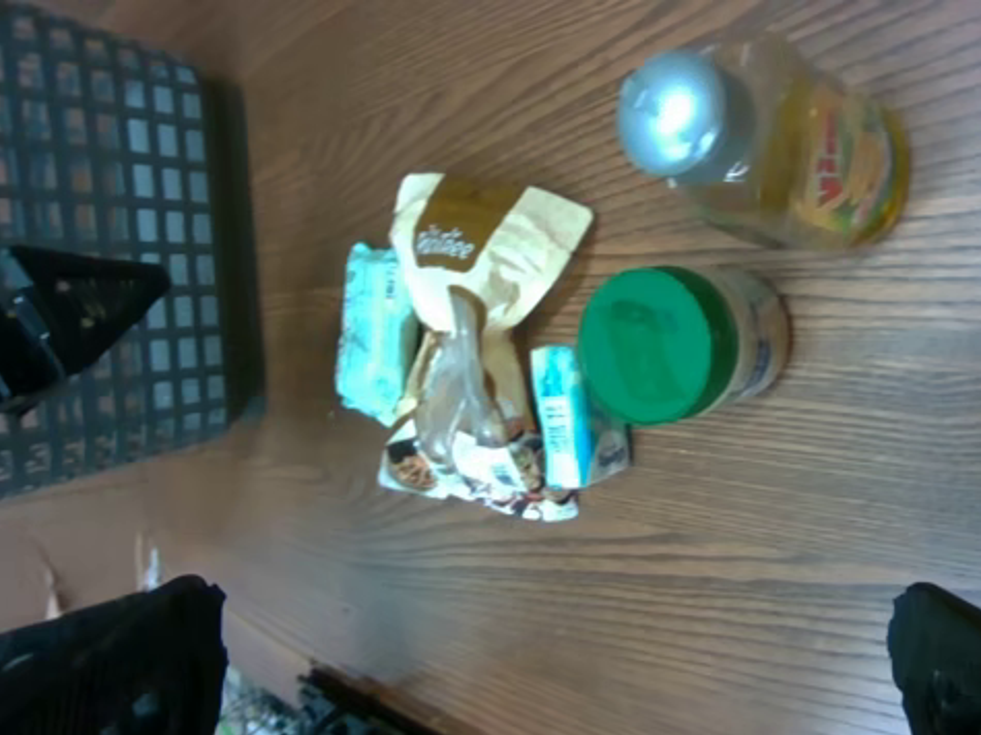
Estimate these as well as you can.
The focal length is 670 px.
### Horizontal and vertical move so the jaws point at the label at [841, 199]?
(a) left by 0.091 m and down by 0.029 m
(b) right by 0.091 m and up by 0.029 m
(c) left by 0.091 m and up by 0.029 m
(d) right by 0.091 m and down by 0.029 m
(b)

### Guess how far the brown Pantree pouch at [484, 238] is from the lens.
(a) 0.813 m
(b) 0.375 m
(b)

### Checking alignment with the bottle at [769, 143]: does the arm go left or right?
(a) right
(b) left
(a)

### Moving forward 0.071 m along where it's aimed, does the hand stay short of the green jar at [686, 327]?
(a) No
(b) Yes
(b)

### How much farther forward along the gripper's axis is the bottle at [769, 143] than the fingertips?
(a) 0.123 m
(b) 0.190 m
(c) 0.079 m
(d) 0.051 m
(a)

